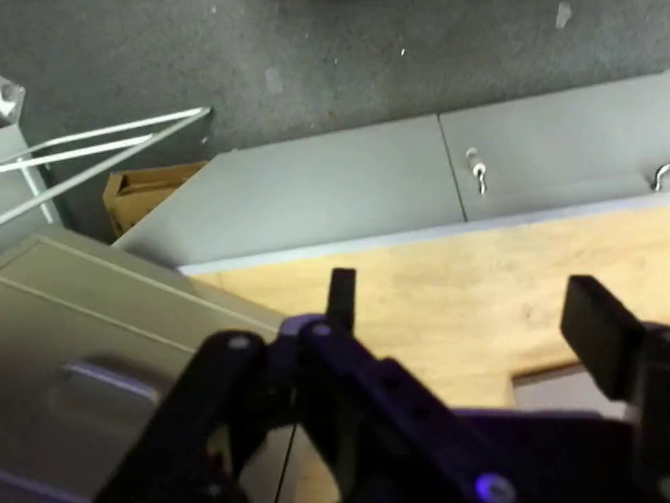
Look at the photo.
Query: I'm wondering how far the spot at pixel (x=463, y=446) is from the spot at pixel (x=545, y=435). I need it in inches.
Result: 0.9in.
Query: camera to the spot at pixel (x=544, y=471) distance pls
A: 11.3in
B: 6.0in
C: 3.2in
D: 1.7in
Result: C: 3.2in
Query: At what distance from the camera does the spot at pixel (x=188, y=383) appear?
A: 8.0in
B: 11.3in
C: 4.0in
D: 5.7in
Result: C: 4.0in
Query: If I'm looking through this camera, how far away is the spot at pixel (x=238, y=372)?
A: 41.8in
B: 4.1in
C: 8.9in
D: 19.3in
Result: B: 4.1in
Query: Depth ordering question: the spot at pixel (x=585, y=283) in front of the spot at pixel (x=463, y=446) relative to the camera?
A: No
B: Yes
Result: A: No
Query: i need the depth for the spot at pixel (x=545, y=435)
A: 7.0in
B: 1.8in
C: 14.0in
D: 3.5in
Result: D: 3.5in
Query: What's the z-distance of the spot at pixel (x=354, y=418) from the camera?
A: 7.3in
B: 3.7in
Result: B: 3.7in
